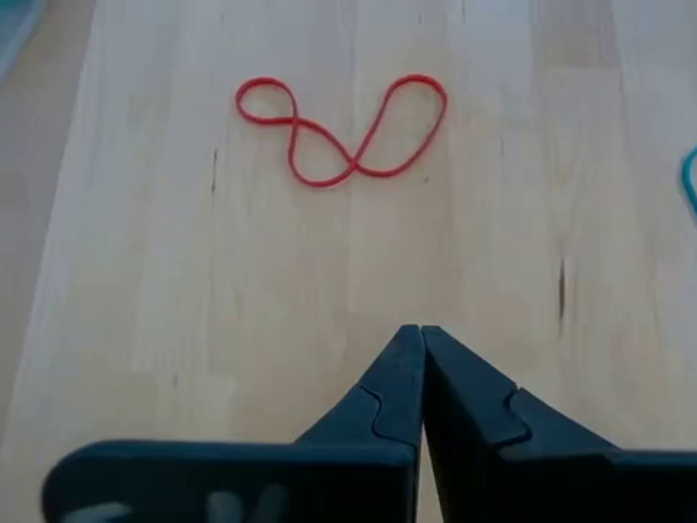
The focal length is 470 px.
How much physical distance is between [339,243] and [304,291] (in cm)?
2.7

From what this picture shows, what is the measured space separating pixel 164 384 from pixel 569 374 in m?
0.17

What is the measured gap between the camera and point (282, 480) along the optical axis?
0.04 meters

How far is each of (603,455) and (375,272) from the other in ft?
0.59

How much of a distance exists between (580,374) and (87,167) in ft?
0.81

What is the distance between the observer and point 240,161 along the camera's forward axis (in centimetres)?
22.8

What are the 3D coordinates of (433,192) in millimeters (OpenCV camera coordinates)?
(41, -33, 224)

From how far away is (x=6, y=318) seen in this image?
0.21 meters

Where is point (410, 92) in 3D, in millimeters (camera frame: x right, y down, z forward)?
(32, -86, 239)

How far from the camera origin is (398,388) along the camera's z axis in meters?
0.07

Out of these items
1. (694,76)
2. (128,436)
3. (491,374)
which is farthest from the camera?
(694,76)

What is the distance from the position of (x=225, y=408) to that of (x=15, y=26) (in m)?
0.22

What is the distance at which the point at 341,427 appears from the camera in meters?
0.06

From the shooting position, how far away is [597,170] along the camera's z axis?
227 millimetres

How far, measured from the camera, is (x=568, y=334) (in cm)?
20.5

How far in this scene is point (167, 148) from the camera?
9.06 inches

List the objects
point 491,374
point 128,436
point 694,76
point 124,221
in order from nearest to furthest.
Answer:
point 491,374 < point 128,436 < point 124,221 < point 694,76

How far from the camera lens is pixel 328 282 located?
21.2 centimetres

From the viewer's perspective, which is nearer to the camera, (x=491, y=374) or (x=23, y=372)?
(x=491, y=374)

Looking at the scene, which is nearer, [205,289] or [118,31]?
[205,289]

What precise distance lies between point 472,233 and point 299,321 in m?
0.09

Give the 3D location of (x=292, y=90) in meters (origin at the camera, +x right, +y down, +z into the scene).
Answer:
(-0.028, -0.086, 0.239)
